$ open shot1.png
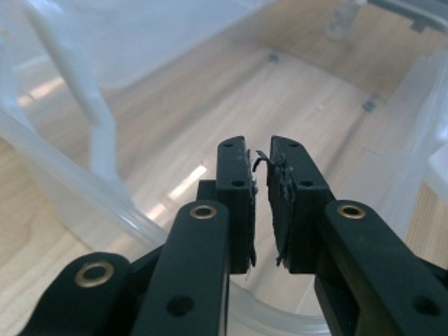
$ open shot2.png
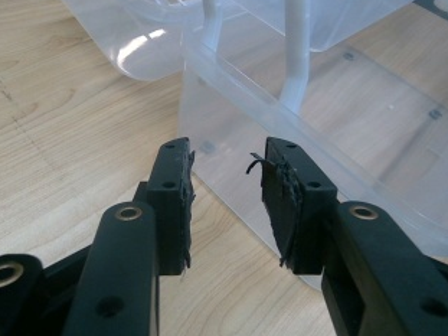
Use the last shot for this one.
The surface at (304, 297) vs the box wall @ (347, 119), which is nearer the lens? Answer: the surface at (304, 297)
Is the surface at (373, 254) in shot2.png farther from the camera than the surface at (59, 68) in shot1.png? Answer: no
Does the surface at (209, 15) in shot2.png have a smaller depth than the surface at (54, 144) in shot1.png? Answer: yes
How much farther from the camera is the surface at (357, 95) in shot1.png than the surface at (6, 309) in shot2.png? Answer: 11.4in
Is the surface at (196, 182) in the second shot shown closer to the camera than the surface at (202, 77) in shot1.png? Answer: yes
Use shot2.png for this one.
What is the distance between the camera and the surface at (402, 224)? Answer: approximately 5.1in
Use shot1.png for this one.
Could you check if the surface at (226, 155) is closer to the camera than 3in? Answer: no
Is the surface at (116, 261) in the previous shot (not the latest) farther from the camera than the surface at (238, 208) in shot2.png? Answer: no
